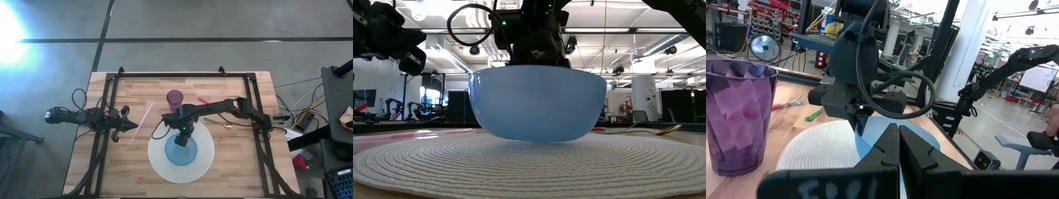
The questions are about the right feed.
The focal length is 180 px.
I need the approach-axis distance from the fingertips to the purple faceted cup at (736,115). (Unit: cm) 8.9 centimetres.
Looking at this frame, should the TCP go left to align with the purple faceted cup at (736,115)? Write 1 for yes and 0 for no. 1
